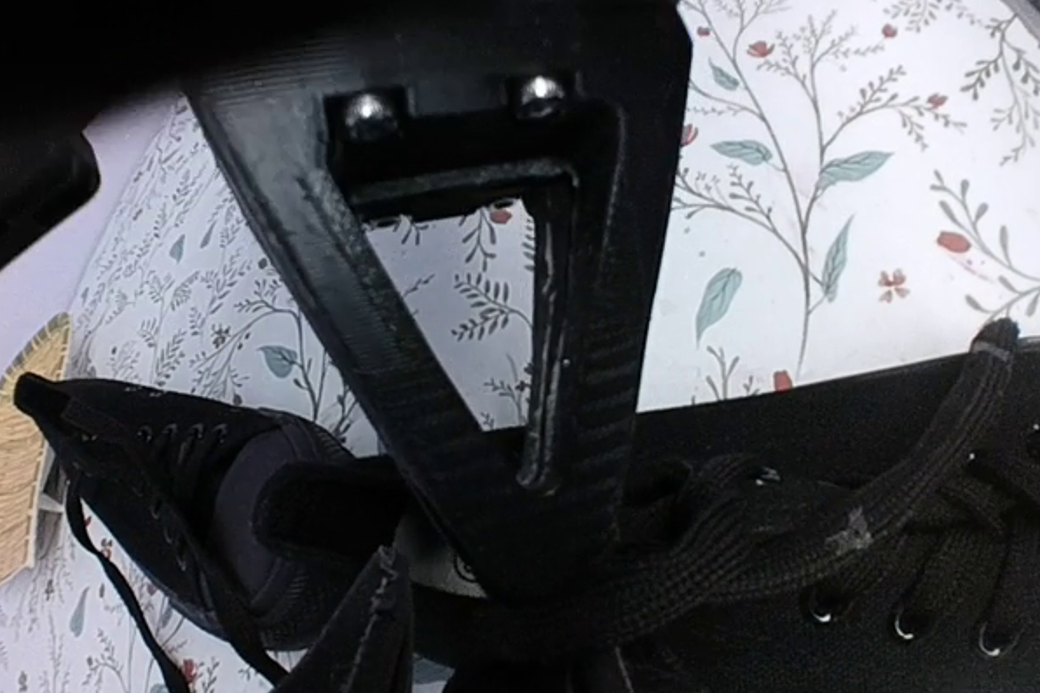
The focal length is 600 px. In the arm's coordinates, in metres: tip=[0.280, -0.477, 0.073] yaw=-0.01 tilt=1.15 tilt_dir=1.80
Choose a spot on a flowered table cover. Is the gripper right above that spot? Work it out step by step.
Flowered table cover: pixel (862, 210)
Where the gripper would land: (609, 598)
Offset right in the image: about 0.099 m
Offset up in the image: about 0.097 m
Image right, in the arm's axes = (cos(yaw), sin(yaw)) = (cos(-0.01), sin(-0.01)) = (1.000, -0.010)
Image up, in the arm's axes = (-sin(yaw), cos(yaw)) = (0.010, 1.000)
Move = offset right * image right + offset up * image up = 0.099 * (1.000, -0.010) + 0.097 * (0.010, 1.000) = (0.100, 0.096) m
Target = tip + move = (0.280, -0.477) + (0.100, 0.096) = (0.380, -0.381) m
Length of the move = sqrt(0.100^2 + 0.096^2) = 0.139 m
Lined up (within 0.02 m)? 0.139 >= 0.02, so no
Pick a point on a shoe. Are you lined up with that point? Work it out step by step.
Shoe: pixel (187, 479)
Where the gripper would land: (609, 598)
Offset right in the image: about -0.130 m
Offset up in the image: about 0.036 m
Image right, in the arm's axes = (cos(yaw), sin(yaw)) = (cos(-0.01), sin(-0.01)) = (1.000, -0.010)
Image up, in the arm's axes = (-sin(yaw), cos(yaw)) = (0.010, 1.000)
Move = offset right * image right + offset up * image up = -0.130 * (1.000, -0.010) + 0.036 * (0.010, 1.000) = (-0.130, 0.037) m
Target = tip + move = (0.280, -0.477) + (-0.130, 0.037) = (0.150, -0.440) m
Length of the move = sqrt((-0.130)^2 + 0.037^2) = 0.135 m
Lined up (within 0.02 m)? 0.135 >= 0.02, so no
